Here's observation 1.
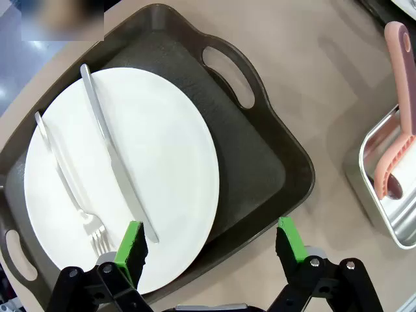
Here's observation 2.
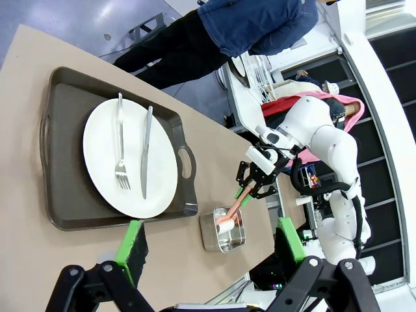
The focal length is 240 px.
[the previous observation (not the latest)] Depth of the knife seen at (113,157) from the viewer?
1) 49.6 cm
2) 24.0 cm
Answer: 2
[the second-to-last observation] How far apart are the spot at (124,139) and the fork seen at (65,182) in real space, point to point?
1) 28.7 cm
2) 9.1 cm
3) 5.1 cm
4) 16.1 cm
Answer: 2
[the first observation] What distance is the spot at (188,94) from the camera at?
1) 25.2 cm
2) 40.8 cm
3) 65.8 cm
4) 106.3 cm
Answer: 1
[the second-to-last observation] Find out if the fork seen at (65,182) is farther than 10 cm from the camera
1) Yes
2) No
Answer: 1
